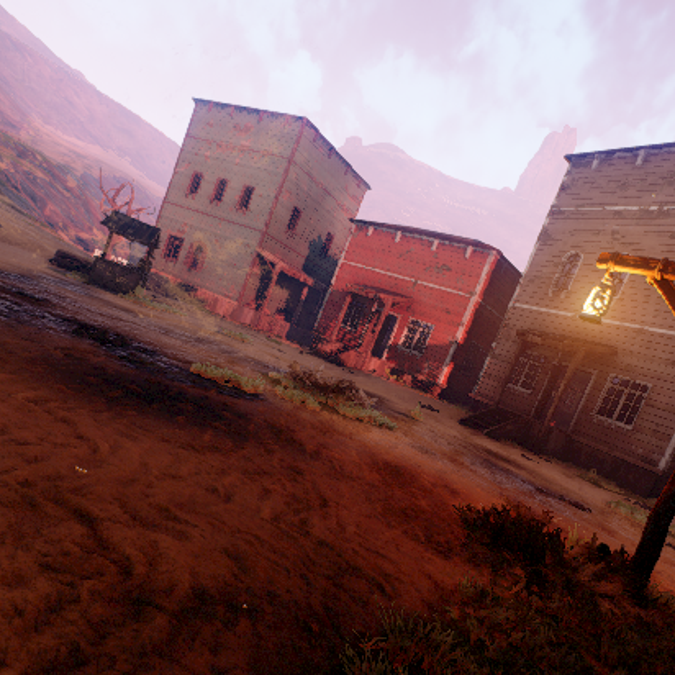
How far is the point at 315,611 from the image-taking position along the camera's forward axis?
2281 mm

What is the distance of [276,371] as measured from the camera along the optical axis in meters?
11.2

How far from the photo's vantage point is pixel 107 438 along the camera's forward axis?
11.7ft

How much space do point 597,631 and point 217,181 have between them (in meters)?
30.9

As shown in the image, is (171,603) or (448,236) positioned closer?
(171,603)

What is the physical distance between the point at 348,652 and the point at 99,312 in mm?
9737

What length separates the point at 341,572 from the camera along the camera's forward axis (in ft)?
9.21

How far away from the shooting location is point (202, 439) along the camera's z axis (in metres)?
4.35

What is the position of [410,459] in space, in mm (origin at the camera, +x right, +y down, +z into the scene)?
(1029, 1746, 7267)

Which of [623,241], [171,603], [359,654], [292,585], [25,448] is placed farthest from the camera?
[623,241]

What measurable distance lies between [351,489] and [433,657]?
252cm

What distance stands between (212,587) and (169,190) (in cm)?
3349

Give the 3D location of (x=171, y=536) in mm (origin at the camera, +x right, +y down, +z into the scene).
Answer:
(-839, 1005, 2535)

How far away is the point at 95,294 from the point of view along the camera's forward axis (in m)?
13.5

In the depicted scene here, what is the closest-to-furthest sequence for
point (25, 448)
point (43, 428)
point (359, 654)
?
point (359, 654) < point (25, 448) < point (43, 428)

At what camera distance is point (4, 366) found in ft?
14.1

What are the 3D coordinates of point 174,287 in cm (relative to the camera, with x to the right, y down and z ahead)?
(-961, -279, 3148)

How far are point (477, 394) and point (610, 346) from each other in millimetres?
5657

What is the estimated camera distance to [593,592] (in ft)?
11.3

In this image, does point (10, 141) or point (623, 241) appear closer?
point (623, 241)

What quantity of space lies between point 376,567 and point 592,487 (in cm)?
1176

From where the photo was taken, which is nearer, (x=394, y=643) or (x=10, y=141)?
(x=394, y=643)

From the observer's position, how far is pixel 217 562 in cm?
242
